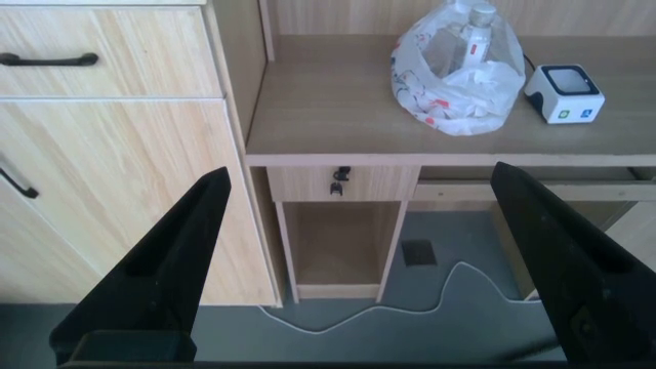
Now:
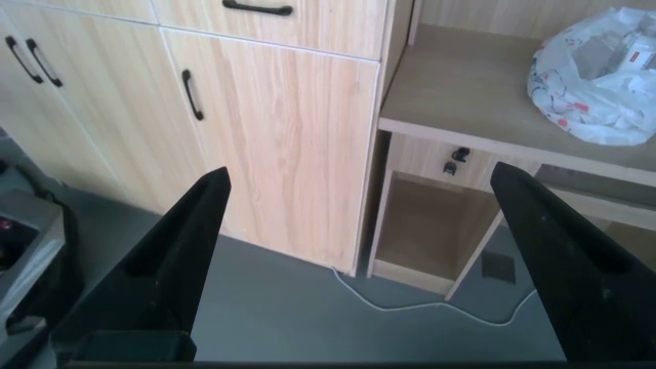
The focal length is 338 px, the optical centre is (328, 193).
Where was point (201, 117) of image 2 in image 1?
[34, 194]
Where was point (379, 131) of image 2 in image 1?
[253, 168]
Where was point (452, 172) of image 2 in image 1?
[339, 192]
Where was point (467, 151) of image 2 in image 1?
[348, 169]
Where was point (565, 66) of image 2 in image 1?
[418, 64]
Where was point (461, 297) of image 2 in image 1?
[391, 294]
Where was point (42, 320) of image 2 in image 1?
out of view
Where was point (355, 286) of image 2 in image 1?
[285, 317]
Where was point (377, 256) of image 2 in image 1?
[298, 282]
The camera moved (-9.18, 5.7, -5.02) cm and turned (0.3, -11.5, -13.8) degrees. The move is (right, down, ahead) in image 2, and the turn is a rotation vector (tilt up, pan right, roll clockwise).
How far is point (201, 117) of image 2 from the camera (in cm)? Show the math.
In image 1: (34, 194)
Lens distortion: small
Without the rotation = (34, 194) rotated by (-0.3, 11.5, 13.8) degrees = (143, 142)
Parallax in x = 143 - 201 = -58 px
Pixels from centre = 143 - 328 = -185 px
Depth = (focal length * move right - pixels from centre * move ahead) / parallax = (338 * (-9.18) - (-185) * (-5.02)) / (-58) = (-3102.84 - 928.7) / (-58) = -4031.54 / (-58) = 69.5 cm
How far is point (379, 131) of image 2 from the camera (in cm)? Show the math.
In image 1: (253, 168)
Lens distortion: small
Without the rotation = (253, 168) rotated by (-0.3, 11.5, 13.8) degrees = (329, 162)
Parallax in x = 329 - 379 = -50 px
Pixels from centre = 329 - 328 = 1 px
Depth = (focal length * move right - pixels from centre * move ahead) / parallax = (338 * (-9.18) - 1 * (-5.02)) / (-50) = (-3102.84 - (-5.02)) / (-50) = -3097.82 / (-50) = 62.0 cm
